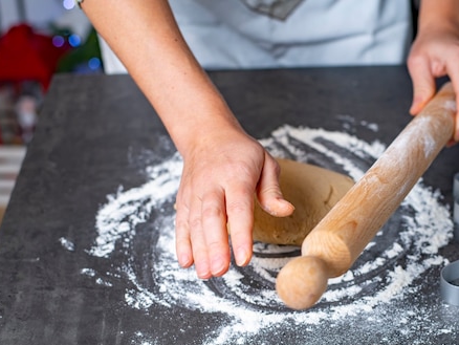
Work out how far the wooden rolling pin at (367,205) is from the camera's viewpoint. 100.5 cm
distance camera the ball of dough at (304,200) 114.1 cm
